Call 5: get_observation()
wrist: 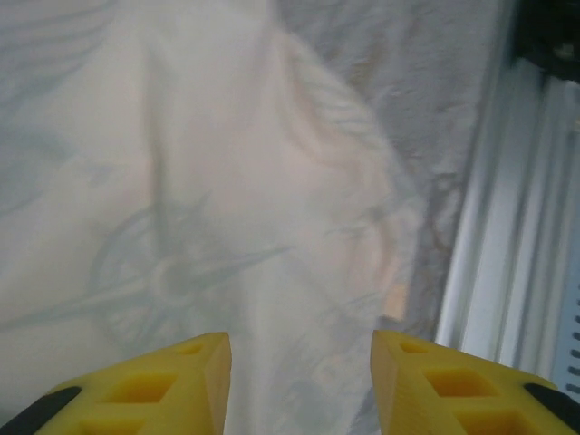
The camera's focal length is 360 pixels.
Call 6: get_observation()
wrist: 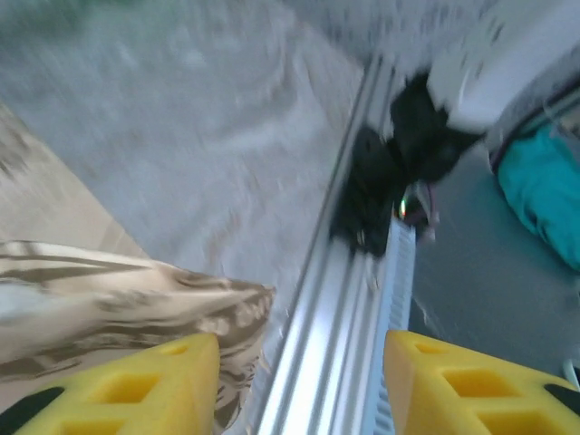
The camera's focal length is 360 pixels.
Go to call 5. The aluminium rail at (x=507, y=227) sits twenty-three centimetres from the camera.
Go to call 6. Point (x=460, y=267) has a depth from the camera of forty-seven centimetres.
